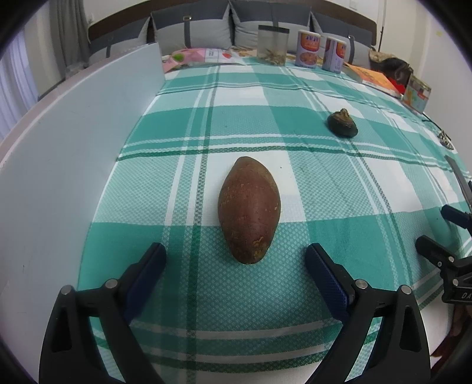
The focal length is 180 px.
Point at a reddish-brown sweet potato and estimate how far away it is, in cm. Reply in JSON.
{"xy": [250, 198], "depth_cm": 10.1}
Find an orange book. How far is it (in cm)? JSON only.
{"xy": [362, 75], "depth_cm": 37.7}
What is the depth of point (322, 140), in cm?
18.2
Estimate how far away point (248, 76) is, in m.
0.312
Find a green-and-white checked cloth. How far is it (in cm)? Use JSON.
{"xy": [218, 319], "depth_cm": 8.8}
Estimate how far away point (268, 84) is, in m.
0.283
